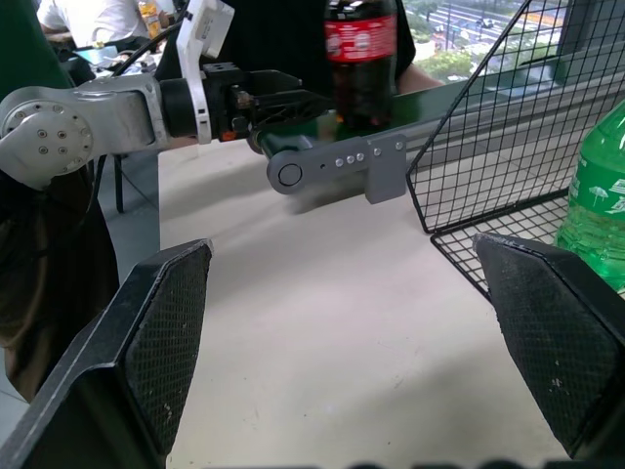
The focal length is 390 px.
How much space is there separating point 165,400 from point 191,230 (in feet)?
1.17

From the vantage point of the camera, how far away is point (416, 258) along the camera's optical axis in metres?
0.33

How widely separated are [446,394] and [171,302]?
20.2 centimetres

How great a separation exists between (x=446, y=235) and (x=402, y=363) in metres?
0.14

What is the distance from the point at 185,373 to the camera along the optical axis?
3.09 inches

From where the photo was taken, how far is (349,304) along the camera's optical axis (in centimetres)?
29.2

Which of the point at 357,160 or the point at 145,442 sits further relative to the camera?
the point at 357,160

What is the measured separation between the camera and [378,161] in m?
0.37

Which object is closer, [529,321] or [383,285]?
[529,321]

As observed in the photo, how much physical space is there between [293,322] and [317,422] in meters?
0.08

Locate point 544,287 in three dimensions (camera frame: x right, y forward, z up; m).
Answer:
(0.046, 0.074, -0.010)

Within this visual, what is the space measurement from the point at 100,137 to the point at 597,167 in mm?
340

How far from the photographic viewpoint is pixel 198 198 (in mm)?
462

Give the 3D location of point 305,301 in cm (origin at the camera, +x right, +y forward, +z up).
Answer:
(-0.2, 30.2, -5.3)

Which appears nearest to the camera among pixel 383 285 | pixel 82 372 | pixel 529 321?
pixel 82 372

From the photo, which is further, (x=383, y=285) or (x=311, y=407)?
(x=383, y=285)

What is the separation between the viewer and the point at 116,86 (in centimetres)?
29.8

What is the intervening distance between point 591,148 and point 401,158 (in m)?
0.17

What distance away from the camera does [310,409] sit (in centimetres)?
22.9

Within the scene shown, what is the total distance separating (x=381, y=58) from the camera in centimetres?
33.7

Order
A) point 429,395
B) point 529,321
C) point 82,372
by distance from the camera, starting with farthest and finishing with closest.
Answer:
1. point 429,395
2. point 529,321
3. point 82,372

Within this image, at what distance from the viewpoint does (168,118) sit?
0.32 meters

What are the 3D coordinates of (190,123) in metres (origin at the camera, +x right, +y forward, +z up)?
(-0.098, 0.323, 0.092)
